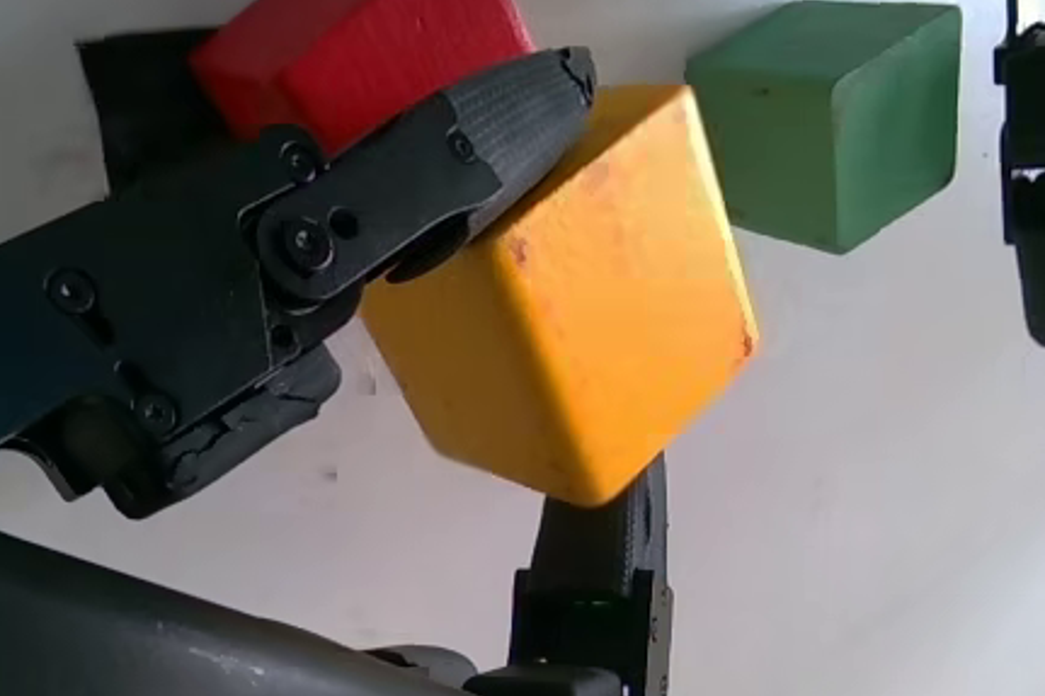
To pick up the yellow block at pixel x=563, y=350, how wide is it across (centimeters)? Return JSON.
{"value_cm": 5.8}

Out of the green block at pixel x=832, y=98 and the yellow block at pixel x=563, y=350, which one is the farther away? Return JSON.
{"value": "green block"}

